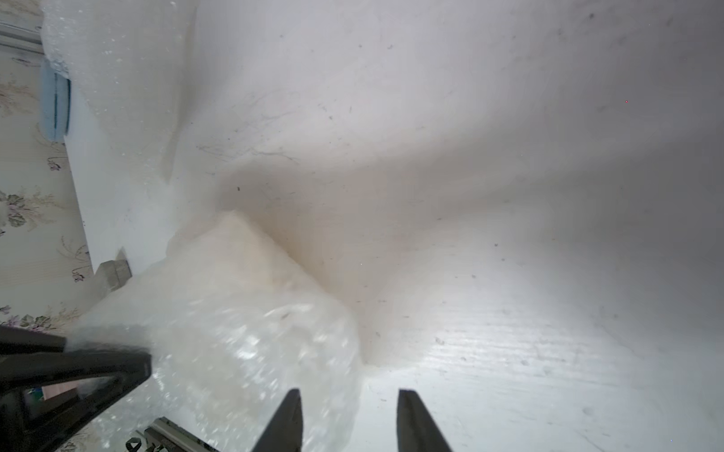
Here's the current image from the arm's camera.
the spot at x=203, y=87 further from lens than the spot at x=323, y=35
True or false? true
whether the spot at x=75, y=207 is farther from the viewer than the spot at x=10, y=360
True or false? true
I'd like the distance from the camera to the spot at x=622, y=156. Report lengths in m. 0.116 m
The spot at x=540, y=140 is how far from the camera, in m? 0.129 m
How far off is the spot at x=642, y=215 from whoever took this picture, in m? 0.114 m
